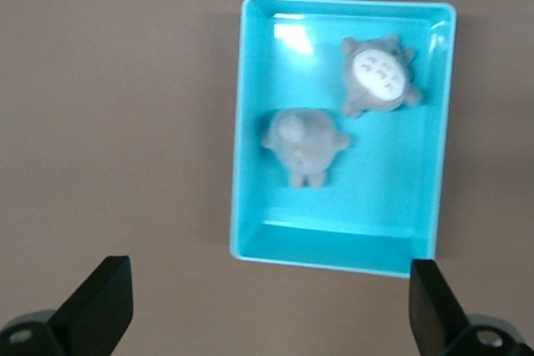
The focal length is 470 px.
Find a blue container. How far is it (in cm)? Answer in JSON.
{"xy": [371, 221], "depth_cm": 66.1}
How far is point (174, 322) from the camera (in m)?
0.707
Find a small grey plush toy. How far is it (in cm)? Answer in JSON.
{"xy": [302, 138], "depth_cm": 58.0}
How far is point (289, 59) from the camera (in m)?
0.650
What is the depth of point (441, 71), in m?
0.550
